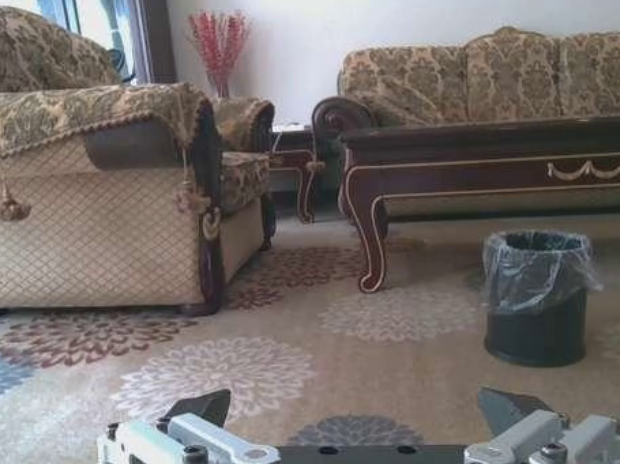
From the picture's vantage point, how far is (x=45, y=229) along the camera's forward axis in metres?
1.60

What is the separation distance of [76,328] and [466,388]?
114.7 centimetres

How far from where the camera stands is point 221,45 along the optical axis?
3575 mm

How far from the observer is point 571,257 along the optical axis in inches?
42.40

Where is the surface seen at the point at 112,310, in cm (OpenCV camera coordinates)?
(-63.7, 25.7, 173.5)

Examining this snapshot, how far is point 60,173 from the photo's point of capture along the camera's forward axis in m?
1.48

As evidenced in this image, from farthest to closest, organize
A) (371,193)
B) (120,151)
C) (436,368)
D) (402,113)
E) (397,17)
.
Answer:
1. (397,17)
2. (402,113)
3. (371,193)
4. (120,151)
5. (436,368)

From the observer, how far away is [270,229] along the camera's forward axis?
96.06 inches

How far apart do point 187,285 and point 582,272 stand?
104.2 centimetres

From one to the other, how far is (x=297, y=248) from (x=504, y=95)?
5.492 ft

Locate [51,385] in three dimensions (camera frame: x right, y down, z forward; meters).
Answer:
(-0.598, 0.356, 1.229)

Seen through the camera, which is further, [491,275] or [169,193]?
[169,193]

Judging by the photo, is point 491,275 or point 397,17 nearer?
point 491,275

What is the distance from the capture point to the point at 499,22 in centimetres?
344.0

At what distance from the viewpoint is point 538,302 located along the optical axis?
110.0 cm

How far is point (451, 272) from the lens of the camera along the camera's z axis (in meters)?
1.89

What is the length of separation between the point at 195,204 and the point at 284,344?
0.43 m
